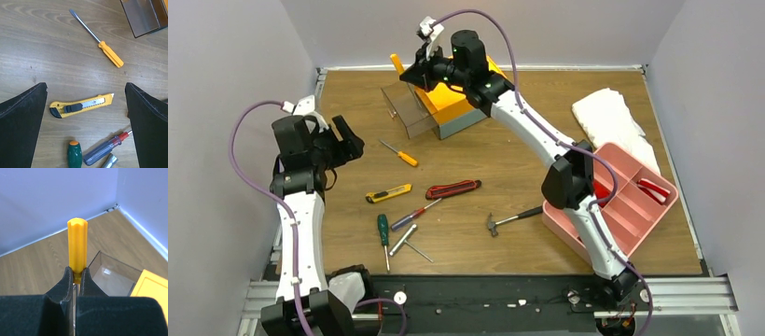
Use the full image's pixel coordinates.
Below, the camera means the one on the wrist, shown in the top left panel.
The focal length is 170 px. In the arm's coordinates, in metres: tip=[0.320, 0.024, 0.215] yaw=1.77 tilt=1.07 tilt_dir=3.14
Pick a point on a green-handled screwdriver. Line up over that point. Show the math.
Green-handled screwdriver: pixel (74, 154)
Going straight down, the gripper lands at: (54, 89)
Error right in the image ≈ 0.038 m
Error up in the image ≈ -0.117 m
Image right, in the arm's axes = (cos(yaw), sin(yaw)) = (cos(1.77), sin(1.77)) = (-0.198, 0.980)
Image up, in the arm's axes = (-sin(yaw), cos(yaw)) = (-0.980, -0.198)
Move = error right × image right + error up × image up = 0.038 × (-0.198, 0.980) + (-0.117) × (-0.980, -0.198) = (0.107, 0.060) m
Target = tip + move = (0.320, 0.024) + (0.107, 0.060) = (0.427, 0.084) m
Length of the move = √(0.107² + 0.060²) = 0.123 m
Lined up before the move (within 0.02 m)? 0.123 ≥ 0.02, so no
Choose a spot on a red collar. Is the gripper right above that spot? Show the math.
Red collar: pixel (123, 136)
Going straight down, the gripper lands at: (54, 89)
Error right in the image ≈ 0.144 m
Error up in the image ≈ -0.096 m
Image right, in the arm's axes = (cos(yaw), sin(yaw)) = (cos(1.77), sin(1.77)) = (-0.198, 0.980)
Image up, in the arm's axes = (-sin(yaw), cos(yaw)) = (-0.980, -0.198)
Move = error right × image right + error up × image up = 0.144 × (-0.198, 0.980) + (-0.096) × (-0.980, -0.198) = (0.066, 0.160) m
Target = tip + move = (0.320, 0.024) + (0.066, 0.160) = (0.386, 0.184) m
Length of the move = √(0.066² + 0.160²) = 0.173 m
Lined up (within 0.02 m)? 0.173 ≥ 0.02, so no
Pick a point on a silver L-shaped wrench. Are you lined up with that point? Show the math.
Silver L-shaped wrench: pixel (110, 160)
Going straight down, the gripper lands at: (54, 89)
Error right in the image ≈ 0.114 m
Error up in the image ≈ -0.141 m
Image right, in the arm's axes = (cos(yaw), sin(yaw)) = (cos(1.77), sin(1.77)) = (-0.198, 0.980)
Image up, in the arm's axes = (-sin(yaw), cos(yaw)) = (-0.980, -0.198)
Move = error right × image right + error up × image up = 0.114 × (-0.198, 0.980) + (-0.141) × (-0.980, -0.198) = (0.116, 0.140) m
Target = tip + move = (0.320, 0.024) + (0.116, 0.140) = (0.436, 0.164) m
Length of the move = √(0.116² + 0.140²) = 0.182 m
Lined up (within 0.02 m)? 0.182 ≥ 0.02, so no
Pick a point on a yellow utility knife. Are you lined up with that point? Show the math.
Yellow utility knife: pixel (80, 105)
Going straight down, the gripper lands at: (54, 89)
Error right in the image ≈ 0.050 m
Error up in the image ≈ -0.032 m
Image right, in the arm's axes = (cos(yaw), sin(yaw)) = (cos(1.77), sin(1.77)) = (-0.198, 0.980)
Image up, in the arm's axes = (-sin(yaw), cos(yaw)) = (-0.980, -0.198)
Move = error right × image right + error up × image up = 0.050 × (-0.198, 0.980) + (-0.032) × (-0.980, -0.198) = (0.021, 0.055) m
Target = tip + move = (0.320, 0.024) + (0.021, 0.055) = (0.341, 0.079) m
Length of the move = √(0.021² + 0.055²) = 0.059 m
Lined up (within 0.02 m)? 0.059 ≥ 0.02, so no
